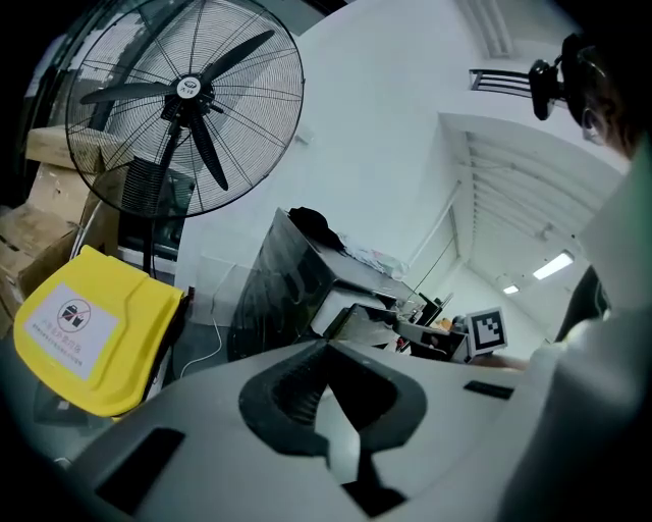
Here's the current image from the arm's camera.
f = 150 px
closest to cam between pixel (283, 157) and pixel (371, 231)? Pixel (283, 157), I think.
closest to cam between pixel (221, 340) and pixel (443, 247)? Pixel (221, 340), I think.
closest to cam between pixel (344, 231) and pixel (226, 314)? Pixel (226, 314), I think.
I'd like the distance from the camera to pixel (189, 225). 654 mm from the camera.
